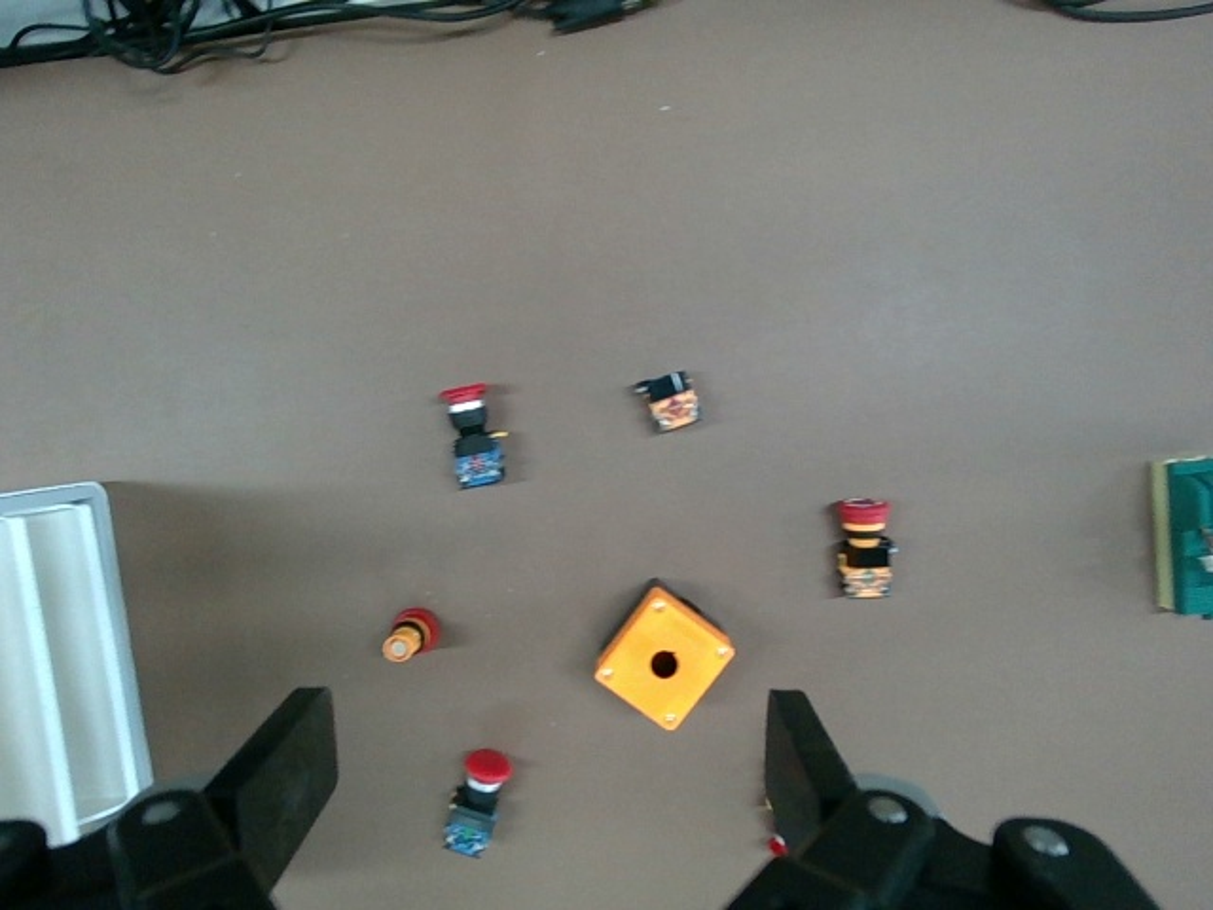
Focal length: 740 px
if the fingers only open to 10 cm, is the orange square box at pixel column 668, row 655 narrow enough for them? Write 1 for yes and 0 for no.

1

Horizontally in the photo, is the path from the white ribbed tray at pixel column 72, row 740 to the orange square box at pixel column 668, row 655 to the right or to the left?

Right

